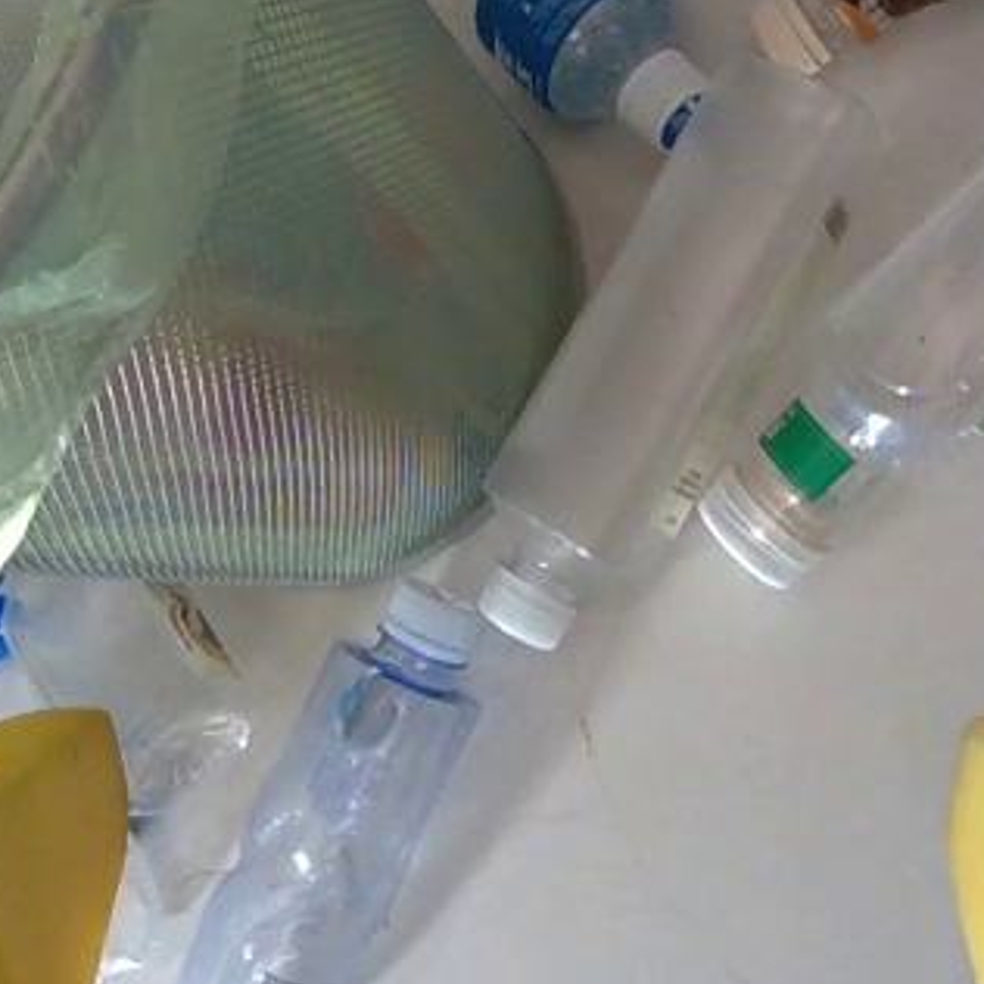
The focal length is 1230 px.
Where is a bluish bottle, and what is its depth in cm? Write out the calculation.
Pixel: (309, 836)
Edge pixels: (252, 813), (400, 887)
Apparent size = √((400 − 252)² + (887 − 813)²) = 165 px
Physical size ≈ 5.6 cm
Depth = focal length × physical size / apparent size = 1230 × 5.6 / 165 = 41.7 cm
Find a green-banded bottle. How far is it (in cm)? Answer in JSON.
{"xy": [948, 337], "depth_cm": 35.6}
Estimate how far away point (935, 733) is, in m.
0.38
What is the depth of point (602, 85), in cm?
44.3
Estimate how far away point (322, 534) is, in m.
0.37
